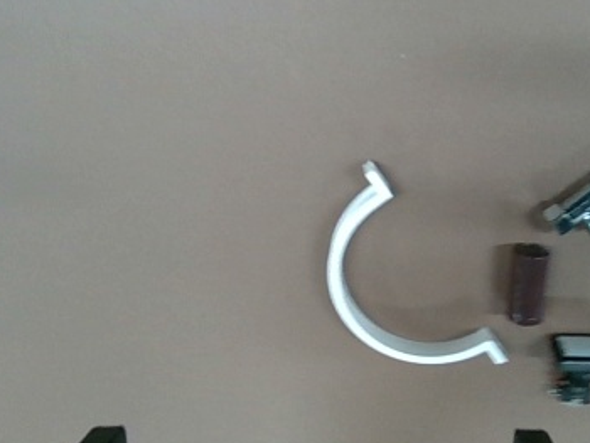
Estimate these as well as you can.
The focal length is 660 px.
Seen from the camera, the surface at (86, 233) lies at a depth of 56 centimetres.
Seen from the camera, the surface at (46, 137) lies at a depth of 53 centimetres.
Seen from the camera, the surface at (540, 320) lies at a depth of 51 centimetres.
Seen from the camera, the surface at (388, 93) lies at a depth of 49 centimetres.
Seen from the camera, the surface at (429, 243) lies at a depth of 52 centimetres.
Seen from the camera, the surface at (359, 147) lies at a depth of 50 centimetres.
Measured point to point, the surface at (429, 243) and the surface at (359, 147) are 10 centimetres apart.
From the lens, the surface at (267, 157) is about 52 centimetres away.
